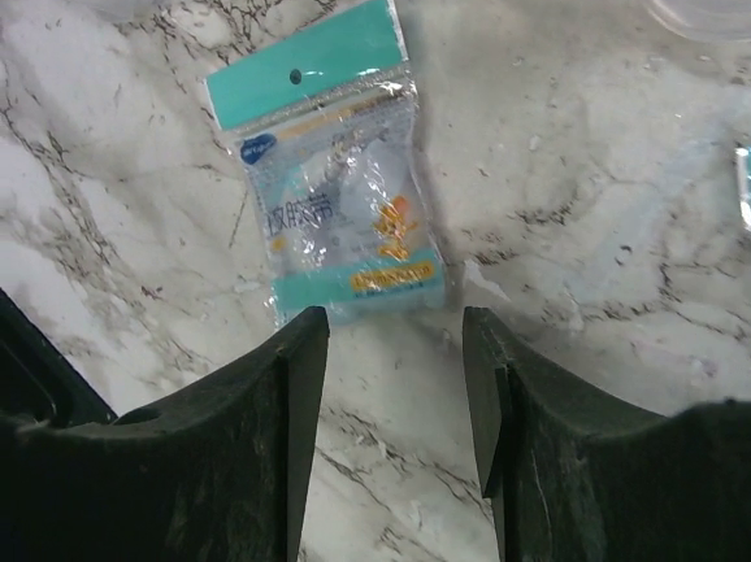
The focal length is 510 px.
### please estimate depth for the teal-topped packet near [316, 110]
Roughly 17.1 centimetres from the viewpoint.

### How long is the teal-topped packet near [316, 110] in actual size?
About 9.4 centimetres.

